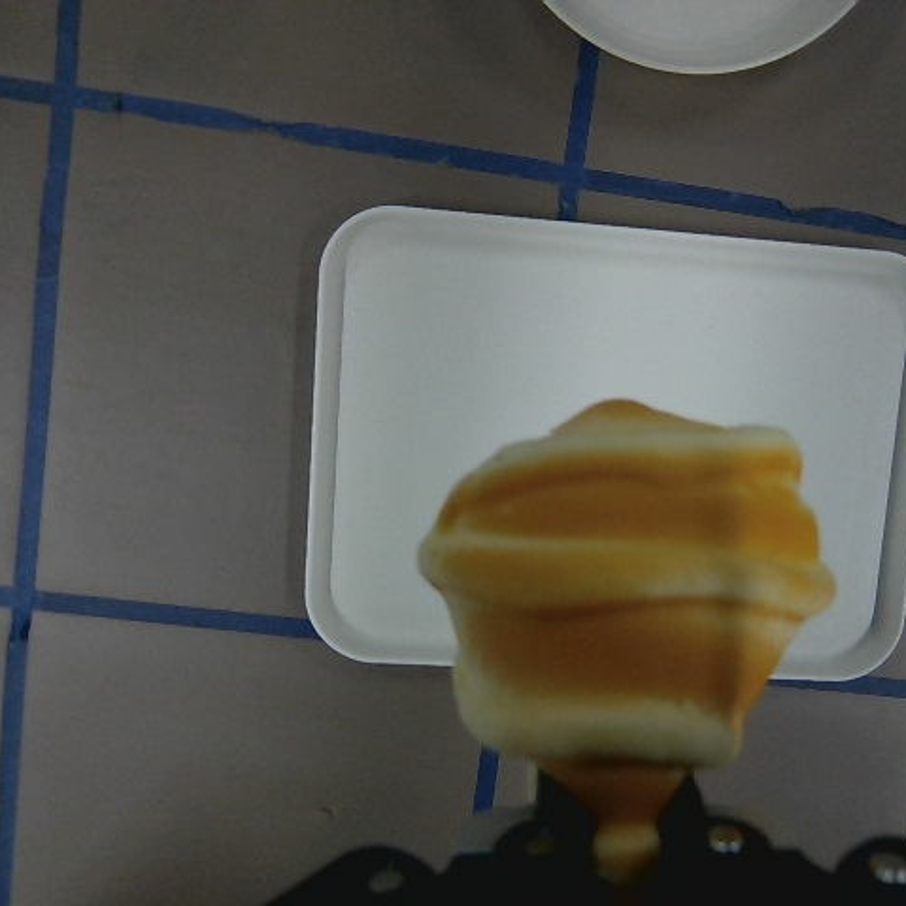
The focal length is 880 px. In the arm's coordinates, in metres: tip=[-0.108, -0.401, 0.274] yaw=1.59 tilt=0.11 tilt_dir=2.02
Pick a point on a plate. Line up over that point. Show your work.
Plate: at (472, 329)
Where the gripper would land: (517, 539)
Error right in the picture ≈ -0.019 m
Error up in the picture ≈ 0.104 m
Picture right, in the arm's axes = (cos(yaw), sin(yaw)) = (cos(1.59), sin(1.59)) = (-0.019, 1.000)
Picture up, in the arm's axes = (-sin(yaw), cos(yaw)) = (-1.000, -0.019)
Move = error right * picture right + error up * picture up = -0.019 * (-0.019, 1.000) + 0.104 * (-1.000, -0.019) = (-0.104, -0.021) m
Target = tip + move = (-0.108, -0.401) + (-0.104, -0.021) = (-0.212, -0.422) m
Length of the move = sqrt((-0.104)^2 + (-0.021)^2) = 0.106 m
Lined up already (within 0.02 m)? 0.106 >= 0.02, so no
